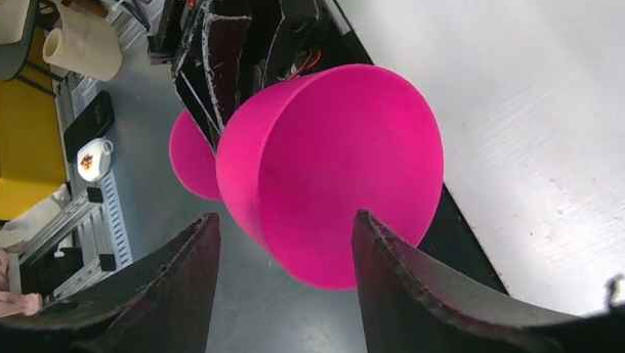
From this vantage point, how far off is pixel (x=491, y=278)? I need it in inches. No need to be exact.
approximately 16 in
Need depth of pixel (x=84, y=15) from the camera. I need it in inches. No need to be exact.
approximately 29 in
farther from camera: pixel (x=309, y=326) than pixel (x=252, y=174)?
yes
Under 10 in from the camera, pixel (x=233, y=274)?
no
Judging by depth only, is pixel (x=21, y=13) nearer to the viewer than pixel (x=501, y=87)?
no
